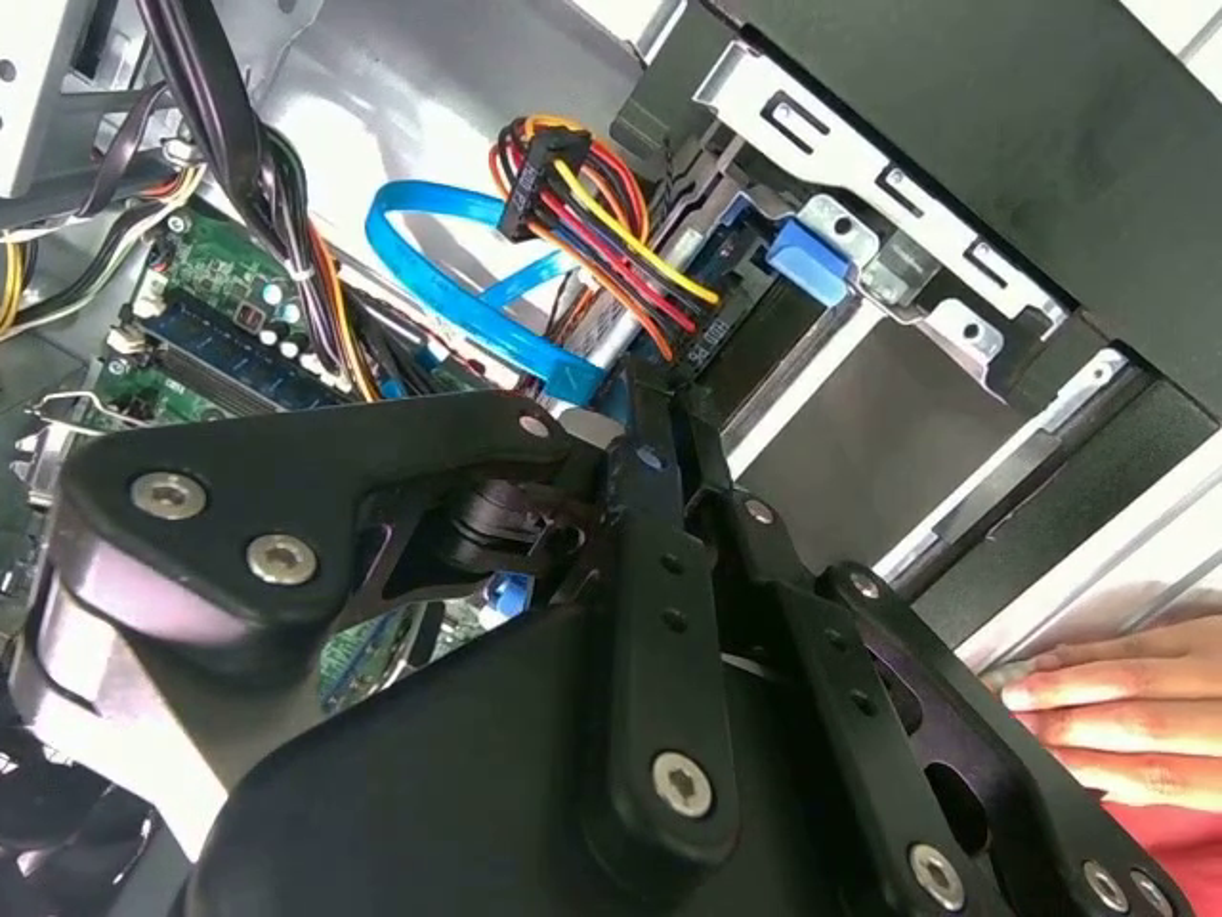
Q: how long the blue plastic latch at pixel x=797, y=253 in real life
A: Roughly 1.6 cm
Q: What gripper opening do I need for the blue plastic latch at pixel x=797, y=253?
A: Roughly 1.0 cm
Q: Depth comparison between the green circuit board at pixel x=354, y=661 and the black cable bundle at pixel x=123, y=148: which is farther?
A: The green circuit board
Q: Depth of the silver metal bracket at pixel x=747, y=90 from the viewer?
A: Roughly 12.8 cm
